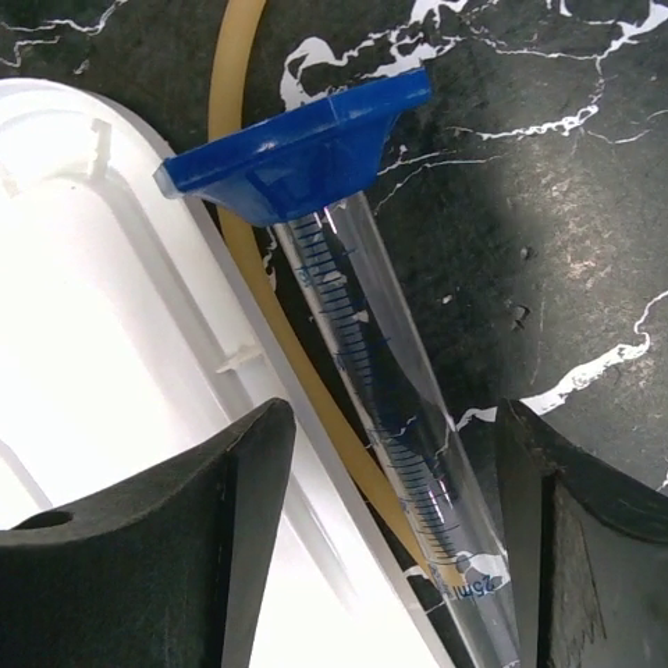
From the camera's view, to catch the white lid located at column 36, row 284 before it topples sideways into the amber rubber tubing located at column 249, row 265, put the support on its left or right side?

right

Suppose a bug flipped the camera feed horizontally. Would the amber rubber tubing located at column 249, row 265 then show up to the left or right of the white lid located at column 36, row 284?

left

